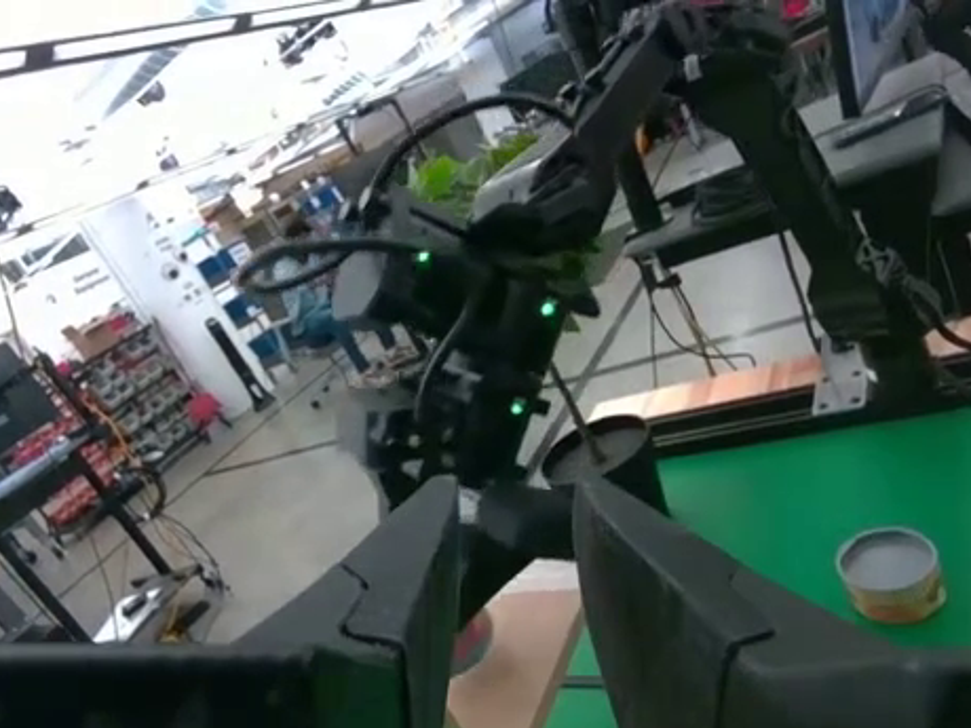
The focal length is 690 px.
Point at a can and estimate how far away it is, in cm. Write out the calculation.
Position in the image: (887, 566)
Endpoints: (880, 528), (900, 623)
Size in the image = √((900 − 880)² + (623 − 528)²) = 97 px
Real size ≈ 7.2 cm
Depth = focal length × real size ÷ size in the image = 690 × 7.2 ÷ 97 = 51.2 cm
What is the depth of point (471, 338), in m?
0.364
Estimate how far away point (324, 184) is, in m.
5.276
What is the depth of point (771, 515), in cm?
64.6
